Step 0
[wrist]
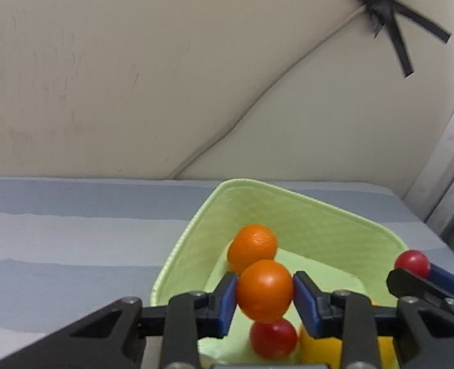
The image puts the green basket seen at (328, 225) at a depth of 26 cm.
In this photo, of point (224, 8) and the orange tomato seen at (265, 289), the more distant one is point (224, 8).
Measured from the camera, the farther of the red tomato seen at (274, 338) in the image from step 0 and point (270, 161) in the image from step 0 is point (270, 161) in the image from step 0.
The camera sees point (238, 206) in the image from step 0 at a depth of 26 cm.
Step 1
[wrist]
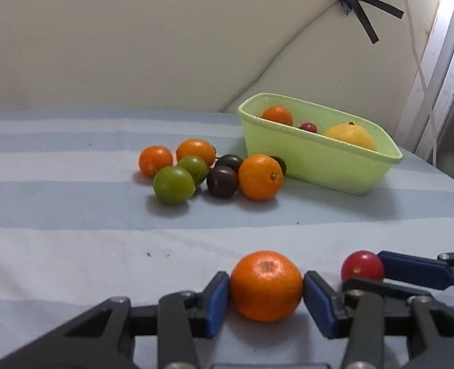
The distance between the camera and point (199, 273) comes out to 17 cm.
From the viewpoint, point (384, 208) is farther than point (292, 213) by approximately 4 cm.
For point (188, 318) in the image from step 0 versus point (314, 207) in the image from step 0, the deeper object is point (314, 207) in the image from step 0.
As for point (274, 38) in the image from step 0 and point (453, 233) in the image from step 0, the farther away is point (453, 233) in the image from step 0.
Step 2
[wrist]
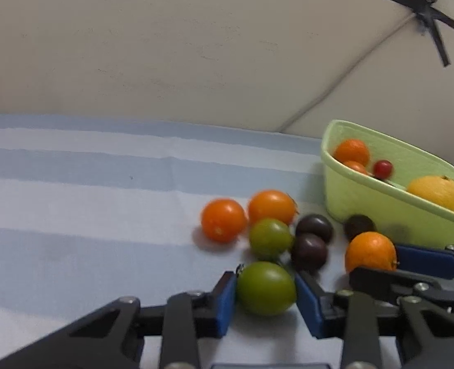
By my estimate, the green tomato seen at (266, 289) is 14 cm from the camera.
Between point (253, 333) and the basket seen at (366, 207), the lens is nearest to point (253, 333).
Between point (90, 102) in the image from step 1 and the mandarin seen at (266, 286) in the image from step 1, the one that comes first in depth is the mandarin seen at (266, 286) in the image from step 1.
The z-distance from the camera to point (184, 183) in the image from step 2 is 26 cm.
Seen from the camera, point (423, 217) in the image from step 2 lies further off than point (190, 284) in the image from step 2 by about 3 cm.
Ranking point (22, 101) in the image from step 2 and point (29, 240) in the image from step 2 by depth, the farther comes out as point (22, 101) in the image from step 2.
